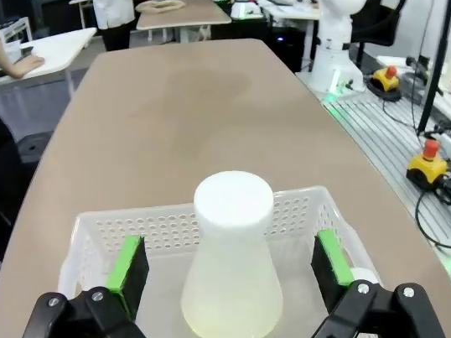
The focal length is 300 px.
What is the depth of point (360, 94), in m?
0.98
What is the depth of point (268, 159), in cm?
49.9
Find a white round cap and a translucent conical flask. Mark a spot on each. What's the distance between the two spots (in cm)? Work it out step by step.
White round cap: at (233, 203), depth ≈ 17.4 cm
Translucent conical flask: at (233, 293), depth ≈ 19.2 cm
Offset across the image ≈ 6.6 cm
Depth offset = 19.2 - 17.4 = 1.8 cm
Straight-line distance = √(offset across the image² + depth offset²) = √(6.6² + 1.8²) = 6.8 cm
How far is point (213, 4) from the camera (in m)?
2.24
